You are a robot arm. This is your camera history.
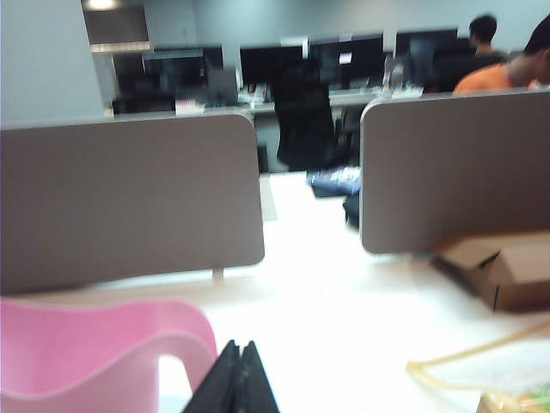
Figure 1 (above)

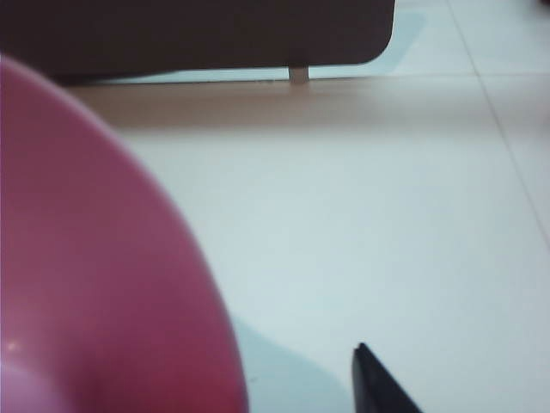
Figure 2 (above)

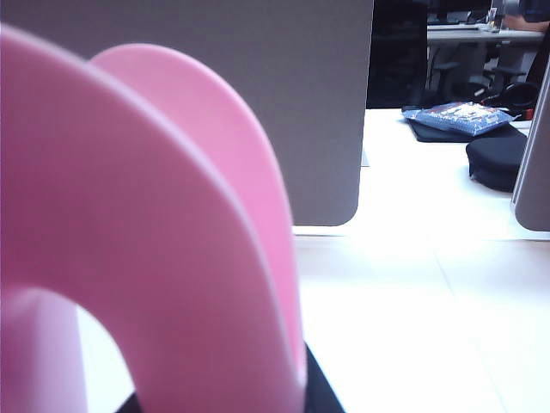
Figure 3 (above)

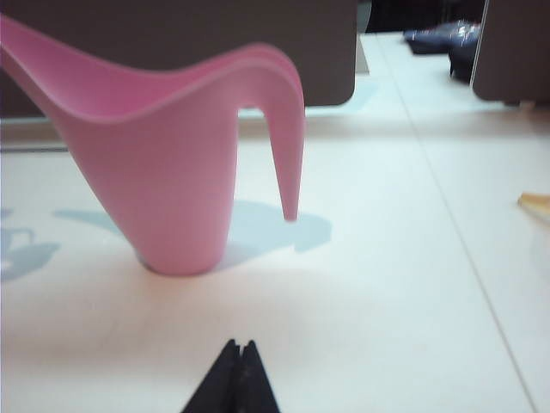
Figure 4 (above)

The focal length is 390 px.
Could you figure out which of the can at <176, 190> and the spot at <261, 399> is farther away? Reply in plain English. The can at <176, 190> is further away.
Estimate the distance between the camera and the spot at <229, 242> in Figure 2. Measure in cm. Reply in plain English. 30.8 cm from the camera.
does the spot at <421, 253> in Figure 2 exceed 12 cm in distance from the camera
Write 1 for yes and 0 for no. 1
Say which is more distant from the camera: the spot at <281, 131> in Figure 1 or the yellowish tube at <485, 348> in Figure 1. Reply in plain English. The spot at <281, 131> in Figure 1 is further.
